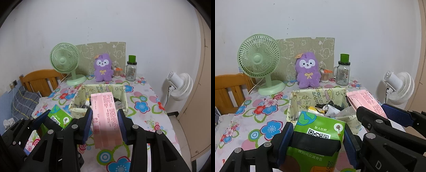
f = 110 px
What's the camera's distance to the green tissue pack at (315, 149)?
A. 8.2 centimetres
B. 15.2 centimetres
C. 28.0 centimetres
A. 8.2 centimetres
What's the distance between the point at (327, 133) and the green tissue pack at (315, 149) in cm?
2.0 centimetres
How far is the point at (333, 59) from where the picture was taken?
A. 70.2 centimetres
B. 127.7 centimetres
A. 70.2 centimetres
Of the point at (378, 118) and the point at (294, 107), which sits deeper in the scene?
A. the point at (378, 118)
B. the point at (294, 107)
B. the point at (294, 107)
